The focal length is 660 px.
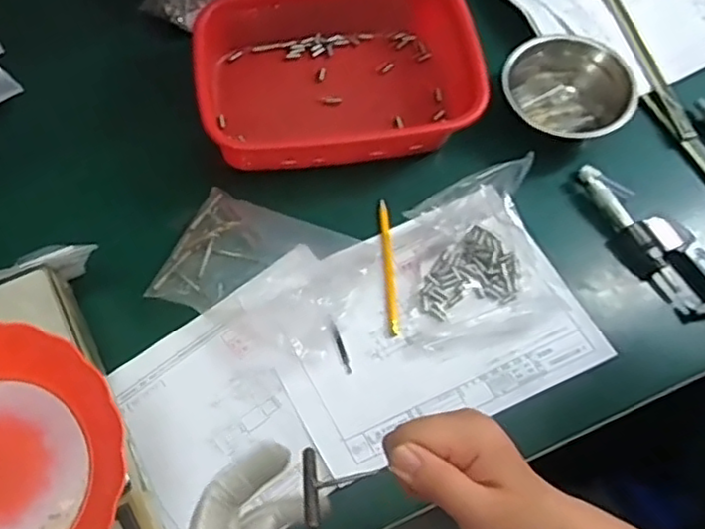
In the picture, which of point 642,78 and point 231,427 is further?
point 642,78

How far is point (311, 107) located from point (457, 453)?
1.598 feet

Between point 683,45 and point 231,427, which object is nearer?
point 231,427

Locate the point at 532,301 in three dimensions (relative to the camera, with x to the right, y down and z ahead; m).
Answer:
(0.158, 0.038, 0.677)

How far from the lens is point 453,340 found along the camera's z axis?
0.658 meters

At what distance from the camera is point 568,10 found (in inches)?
32.01

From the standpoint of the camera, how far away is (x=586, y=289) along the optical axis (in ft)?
2.305

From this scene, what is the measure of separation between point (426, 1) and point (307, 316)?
36.0 cm

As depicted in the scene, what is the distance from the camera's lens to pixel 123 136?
2.444 ft

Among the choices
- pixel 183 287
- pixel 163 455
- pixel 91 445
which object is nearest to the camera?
pixel 91 445

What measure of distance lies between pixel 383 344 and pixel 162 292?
22.2 cm

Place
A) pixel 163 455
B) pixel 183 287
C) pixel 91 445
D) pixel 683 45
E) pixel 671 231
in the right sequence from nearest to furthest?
1. pixel 91 445
2. pixel 163 455
3. pixel 183 287
4. pixel 671 231
5. pixel 683 45

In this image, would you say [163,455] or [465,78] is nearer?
[163,455]

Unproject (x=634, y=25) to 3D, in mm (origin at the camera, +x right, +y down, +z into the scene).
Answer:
(288, -255, 833)

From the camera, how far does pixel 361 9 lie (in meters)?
0.771

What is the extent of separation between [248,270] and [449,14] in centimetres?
33.8

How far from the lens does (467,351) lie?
656mm

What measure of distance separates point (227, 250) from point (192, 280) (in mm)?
49

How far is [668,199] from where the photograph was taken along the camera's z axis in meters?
0.763

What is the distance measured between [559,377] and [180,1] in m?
0.566

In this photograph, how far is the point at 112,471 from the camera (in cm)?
43.0

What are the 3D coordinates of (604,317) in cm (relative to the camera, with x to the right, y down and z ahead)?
(22.5, 5.4, 69.8)

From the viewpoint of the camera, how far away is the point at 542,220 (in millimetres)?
755
